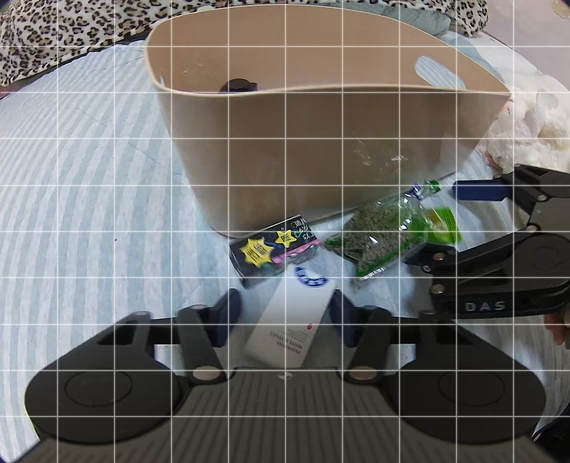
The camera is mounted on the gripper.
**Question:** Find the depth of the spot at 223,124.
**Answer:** 9 centimeters

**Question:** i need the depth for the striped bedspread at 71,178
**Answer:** 19 centimeters

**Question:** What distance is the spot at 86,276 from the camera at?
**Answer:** 15 centimeters

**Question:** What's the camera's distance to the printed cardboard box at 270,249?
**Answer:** 15 centimeters

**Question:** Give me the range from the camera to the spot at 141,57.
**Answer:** 34 centimeters

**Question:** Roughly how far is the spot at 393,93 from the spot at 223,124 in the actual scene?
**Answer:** 7 centimeters

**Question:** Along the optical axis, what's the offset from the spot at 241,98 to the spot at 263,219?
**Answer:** 8 centimeters

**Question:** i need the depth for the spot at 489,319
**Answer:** 15 centimeters

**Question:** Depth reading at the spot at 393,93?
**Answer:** 10 centimeters

